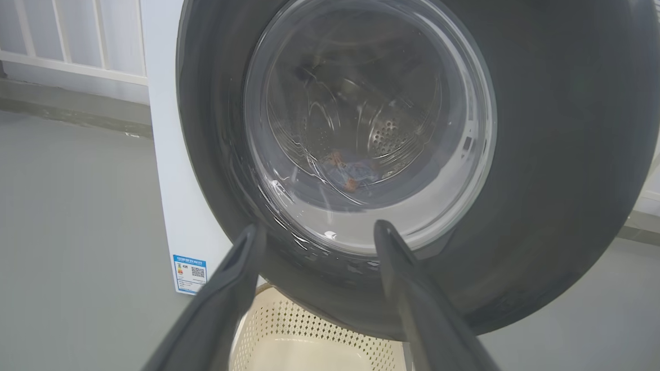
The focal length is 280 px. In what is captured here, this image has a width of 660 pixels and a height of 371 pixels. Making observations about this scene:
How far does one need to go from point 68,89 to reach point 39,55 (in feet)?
0.51

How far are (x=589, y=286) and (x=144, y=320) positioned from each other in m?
1.33

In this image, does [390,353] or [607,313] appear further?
[607,313]

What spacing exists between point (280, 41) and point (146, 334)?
582 mm

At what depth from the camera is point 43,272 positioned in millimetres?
565

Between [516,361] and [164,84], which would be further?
[516,361]

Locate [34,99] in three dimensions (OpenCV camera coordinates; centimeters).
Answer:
(-119.4, -34.9, 101.7)

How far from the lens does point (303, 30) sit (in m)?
0.35

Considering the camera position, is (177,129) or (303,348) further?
(303,348)

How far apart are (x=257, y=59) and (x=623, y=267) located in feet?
5.09

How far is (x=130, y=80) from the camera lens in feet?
3.46

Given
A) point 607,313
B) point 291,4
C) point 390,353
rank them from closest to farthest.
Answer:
point 291,4, point 390,353, point 607,313

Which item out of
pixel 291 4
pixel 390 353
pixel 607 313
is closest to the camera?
pixel 291 4

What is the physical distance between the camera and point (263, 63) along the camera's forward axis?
0.37 m

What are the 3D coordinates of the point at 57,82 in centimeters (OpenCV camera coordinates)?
(-118.0, -44.7, 110.0)

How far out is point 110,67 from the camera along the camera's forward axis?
1040 millimetres

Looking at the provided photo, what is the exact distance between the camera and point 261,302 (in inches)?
19.91

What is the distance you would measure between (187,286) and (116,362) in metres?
0.17

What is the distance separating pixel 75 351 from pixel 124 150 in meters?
0.76

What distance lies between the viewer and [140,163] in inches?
37.70

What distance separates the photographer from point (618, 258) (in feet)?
3.68

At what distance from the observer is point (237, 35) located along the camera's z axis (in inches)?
13.12

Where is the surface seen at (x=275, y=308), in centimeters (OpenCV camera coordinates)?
(-10.7, 24.3, 53.7)
